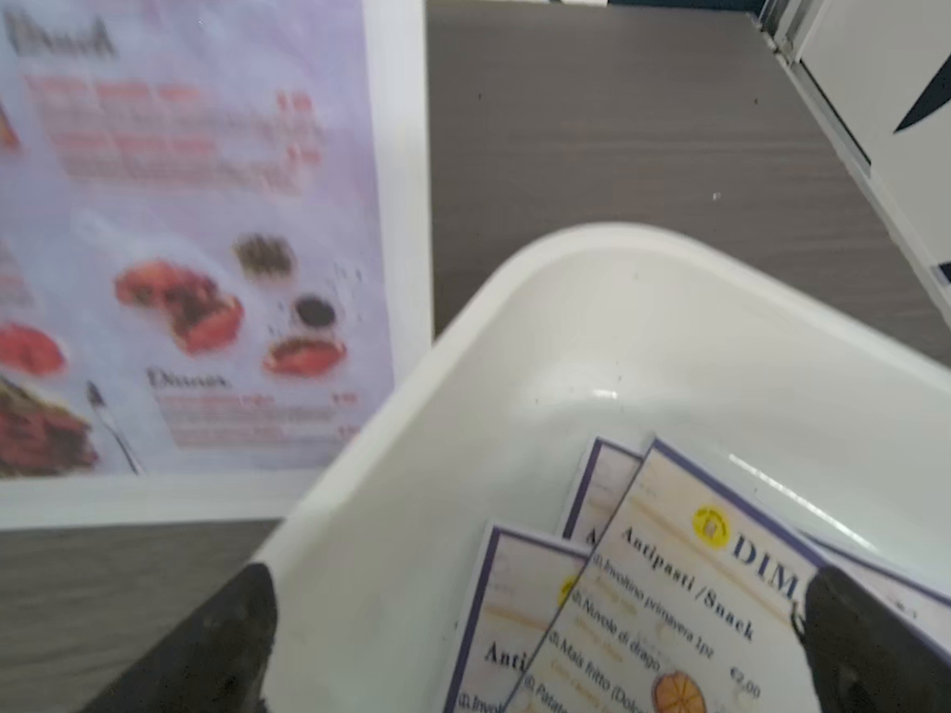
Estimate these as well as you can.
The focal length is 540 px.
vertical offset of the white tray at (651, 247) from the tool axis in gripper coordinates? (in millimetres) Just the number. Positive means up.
23
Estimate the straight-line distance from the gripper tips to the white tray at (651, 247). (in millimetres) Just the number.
95
